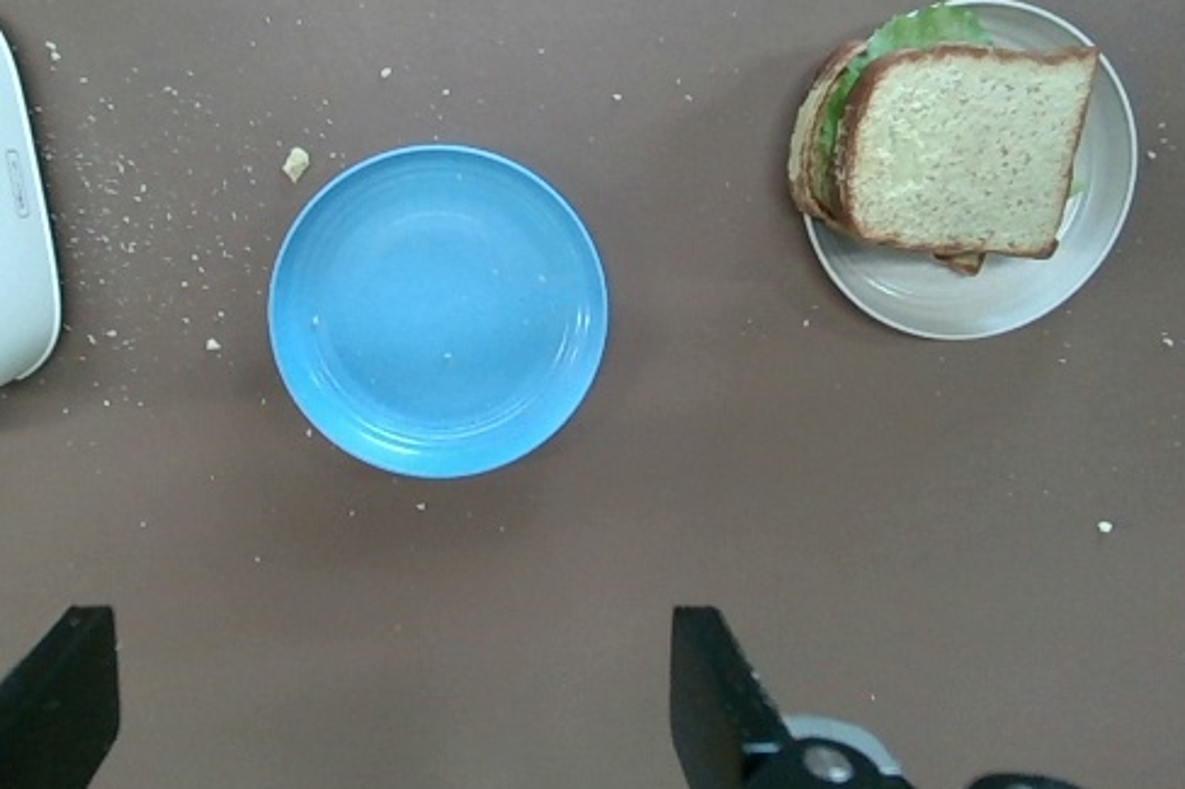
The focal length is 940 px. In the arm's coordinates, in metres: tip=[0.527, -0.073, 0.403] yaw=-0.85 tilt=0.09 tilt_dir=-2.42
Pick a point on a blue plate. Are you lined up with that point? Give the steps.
Blue plate: pixel (435, 282)
Where the gripper would land: (439, 258)
Gap right in the picture ~ -0.003 m
Gap up in the picture ~ -0.014 m
Picture right, in the arm's axes = (cos(yaw), sin(yaw)) = (cos(-0.85), sin(-0.85)) = (0.660, -0.751)
Picture up, in the arm's axes = (-sin(yaw), cos(yaw)) = (0.751, 0.660)
Move = gap right * picture right + gap up * picture up = -0.003 * (0.660, -0.751) + (-0.014) * (0.751, 0.660) = (-0.012, -0.007) m
Target = tip + move = (0.527, -0.073) + (-0.012, -0.007) = (0.515, -0.080) m
Distance to move = sqrt((-0.012)**2 + (-0.007)**2) = 0.014 m
Lined up (within 0.02 m)? 0.014 < 0.02, so yes
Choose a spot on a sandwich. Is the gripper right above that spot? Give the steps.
Sandwich: pixel (938, 137)
Where the gripper would land: (439, 258)
Gap right in the picture ~ 0.258 m
Gap up in the picture ~ 0.068 m
Picture right, in the arm's axes = (cos(yaw), sin(yaw)) = (cos(-0.85), sin(-0.85)) = (0.660, -0.751)
Picture up, in the arm's axes = (-sin(yaw), cos(yaw)) = (0.751, 0.660)
Move = gap right * picture right + gap up * picture up = 0.258 * (0.660, -0.751) + 0.068 * (0.751, 0.660) = (0.221, -0.149) m
Target = tip + move = (0.527, -0.073) + (0.221, -0.149) = (0.748, -0.222) m
Distance to move = sqrt(0.221**2 + (-0.149)**2) = 0.267 m
Lined up (within 0.02 m)? 0.267 >= 0.02, so no
